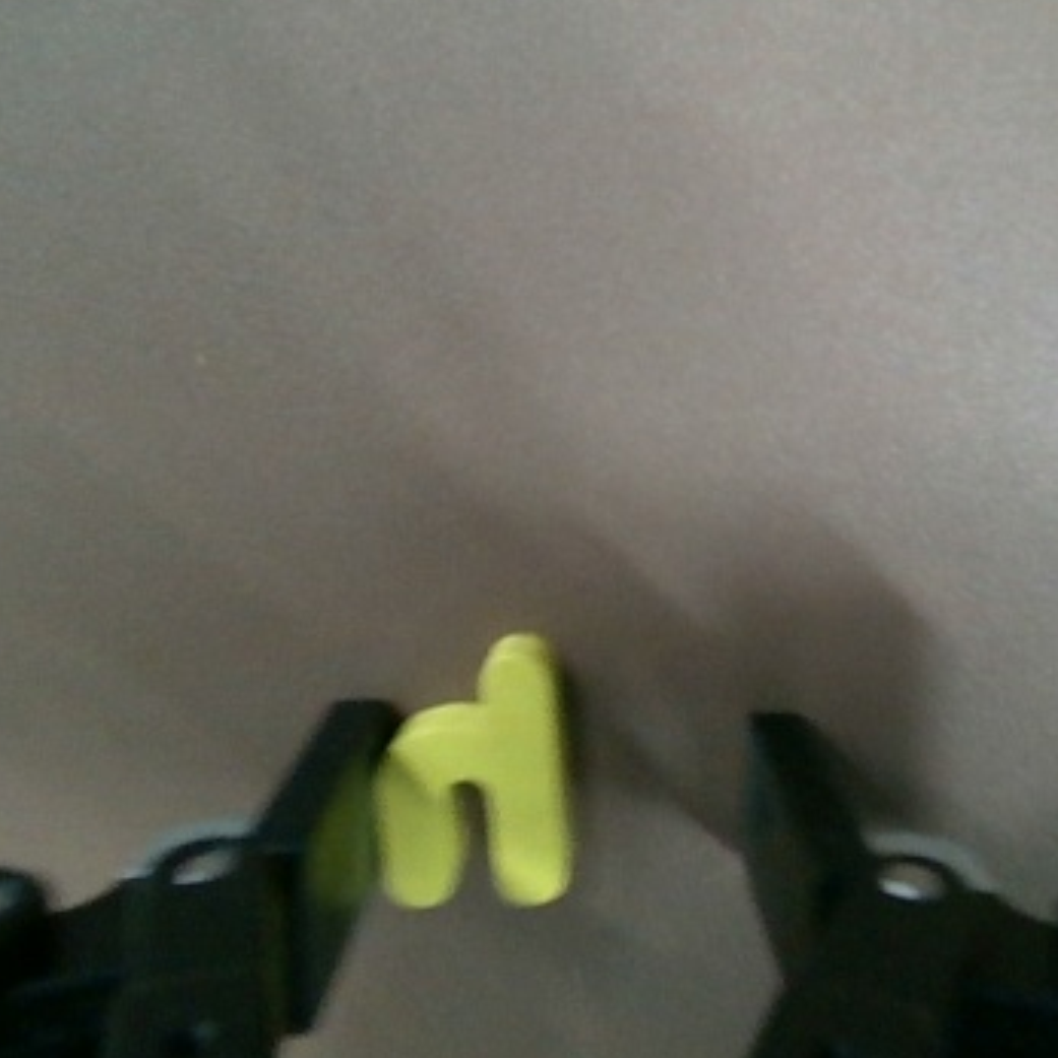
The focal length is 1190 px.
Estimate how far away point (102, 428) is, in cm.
14.7
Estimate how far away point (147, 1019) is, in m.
0.086
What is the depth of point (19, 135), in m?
0.142
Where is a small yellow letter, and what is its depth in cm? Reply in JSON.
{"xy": [501, 742], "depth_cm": 14.2}
